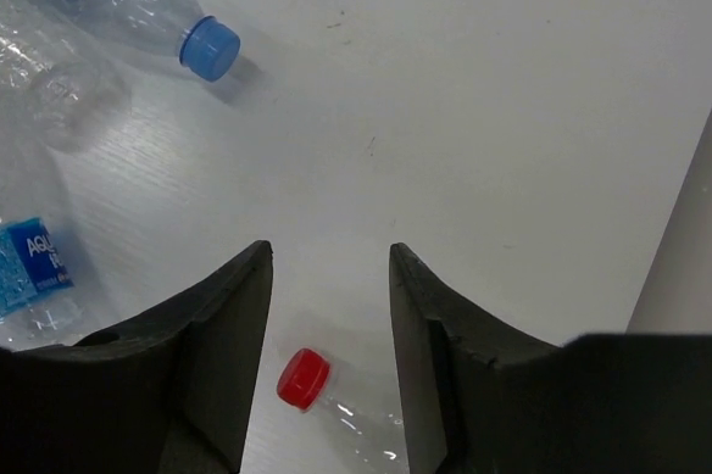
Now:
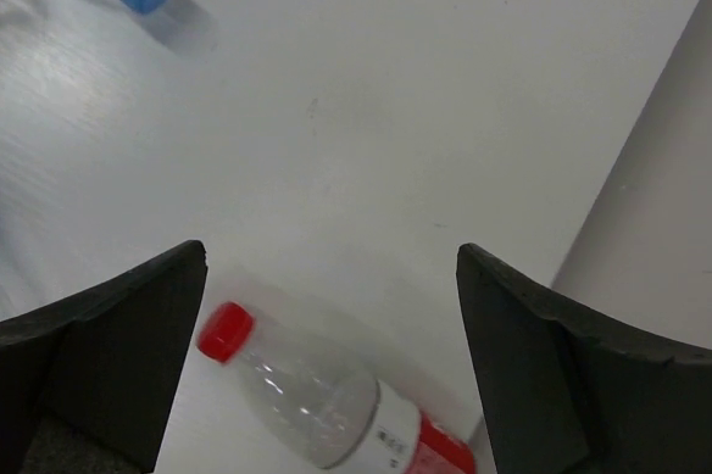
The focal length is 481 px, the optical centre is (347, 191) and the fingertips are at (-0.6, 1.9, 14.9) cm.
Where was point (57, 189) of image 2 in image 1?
[149, 245]
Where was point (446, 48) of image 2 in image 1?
[494, 74]
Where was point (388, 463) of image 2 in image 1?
out of view
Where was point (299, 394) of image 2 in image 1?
[379, 435]
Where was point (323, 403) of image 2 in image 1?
[402, 445]
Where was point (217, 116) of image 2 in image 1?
[282, 165]
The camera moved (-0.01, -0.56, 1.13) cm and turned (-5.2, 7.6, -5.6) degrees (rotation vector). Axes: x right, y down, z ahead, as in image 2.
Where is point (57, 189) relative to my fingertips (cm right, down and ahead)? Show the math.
In image 1: (149, 245)
Lens distortion: small, but the shift is too small to rely on once the turn is undone
Estimated depth ≈ 26.7 cm
Right of the camera ≈ -16.3 cm
Down from the camera ≈ -0.1 cm
From the fingertips = (right, down, depth) - fingertips = (-16.3, -0.1, 26.7) - (-0.6, 1.9, 14.9) = (-15.7, -2.0, 11.8) cm
Between the fingers? no
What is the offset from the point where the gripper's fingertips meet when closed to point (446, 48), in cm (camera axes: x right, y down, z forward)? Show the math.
In image 1: (494, 74)
Lens distortion: small
With the camera's turn undone = (494, 74) rotated by (5.2, -7.6, 5.6) degrees = (442, 43)
Shift in y = 43 - 48 = -5 px, too small to triangulate
Estimated depth ≈ 33.6 cm
Right of the camera = (x - centre x) · depth / focal length = (446 - 347) · 33.6 / 481 = 6.9 cm
Down from the camera = (y - centre y) · depth / focal length = (48 - 191) · 33.6 / 481 = -10.0 cm
From the fingertips = (right, down, depth) - fingertips = (6.9, -10.0, 33.6) - (-0.6, 1.9, 14.9) = (7.5, -11.9, 18.7) cm
Between the fingers? no
